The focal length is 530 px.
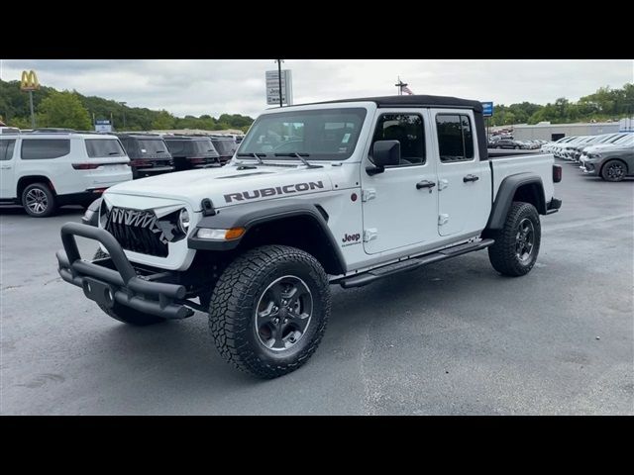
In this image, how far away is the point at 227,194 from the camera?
3.69 metres

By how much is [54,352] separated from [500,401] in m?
3.46

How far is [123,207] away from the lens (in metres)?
4.02

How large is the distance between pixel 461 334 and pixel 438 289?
1.38 m

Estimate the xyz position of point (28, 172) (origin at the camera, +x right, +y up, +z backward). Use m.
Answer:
(-6.40, 1.44, -11.83)

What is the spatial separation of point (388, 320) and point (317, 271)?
1.37m

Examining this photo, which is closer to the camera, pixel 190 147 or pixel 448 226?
pixel 448 226

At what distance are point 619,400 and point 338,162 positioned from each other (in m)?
2.64

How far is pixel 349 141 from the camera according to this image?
4.57 m

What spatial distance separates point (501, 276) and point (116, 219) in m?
4.45

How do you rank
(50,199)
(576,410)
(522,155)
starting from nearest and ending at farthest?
(576,410) < (522,155) < (50,199)

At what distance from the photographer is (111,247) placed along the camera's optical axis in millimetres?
3533

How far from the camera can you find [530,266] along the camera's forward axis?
21.1ft

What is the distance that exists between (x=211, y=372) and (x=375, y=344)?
1.35m

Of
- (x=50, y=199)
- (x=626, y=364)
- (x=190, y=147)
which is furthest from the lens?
(x=190, y=147)

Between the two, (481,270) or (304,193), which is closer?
(304,193)

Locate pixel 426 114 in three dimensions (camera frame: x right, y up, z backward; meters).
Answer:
(1.06, 1.19, -5.16)

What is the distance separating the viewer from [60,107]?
65500mm

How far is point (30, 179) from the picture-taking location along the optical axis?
39.3ft

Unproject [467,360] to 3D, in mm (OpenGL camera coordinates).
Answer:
(1140, -937, -4055)

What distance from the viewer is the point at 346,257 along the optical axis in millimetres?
4355

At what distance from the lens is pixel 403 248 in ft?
16.0
